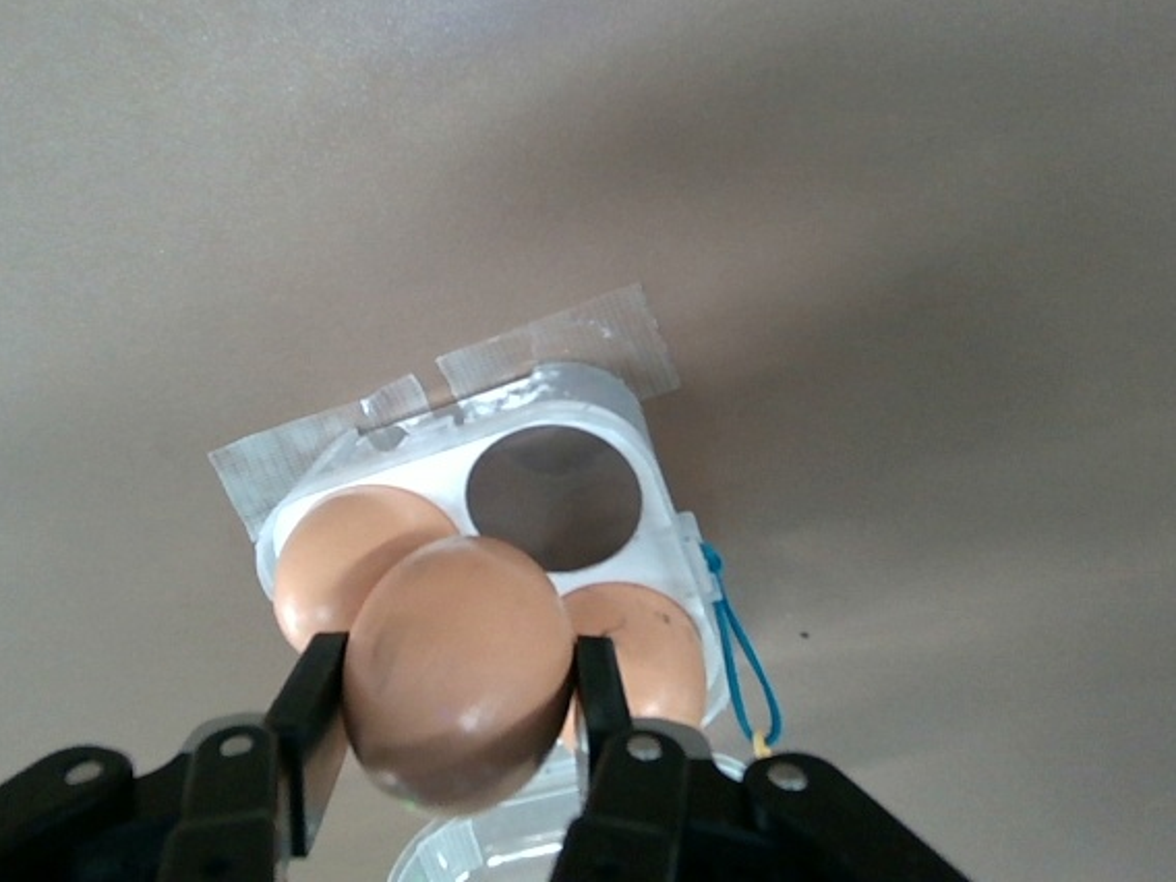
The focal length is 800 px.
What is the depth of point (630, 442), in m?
0.184
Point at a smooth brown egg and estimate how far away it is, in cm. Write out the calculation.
Pixel: (659, 644)
Endpoints: (604, 584), (700, 722)
Size in the image = sqrt((700 - 604)^2 + (722 - 584)^2) = 168 px
Physical size ≈ 3.8 cm
Distance = focal length * physical size / size in the image = 800 * 3.8 / 168 = 18.1 cm
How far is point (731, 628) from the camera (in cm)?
23.4
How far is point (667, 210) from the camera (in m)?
0.194
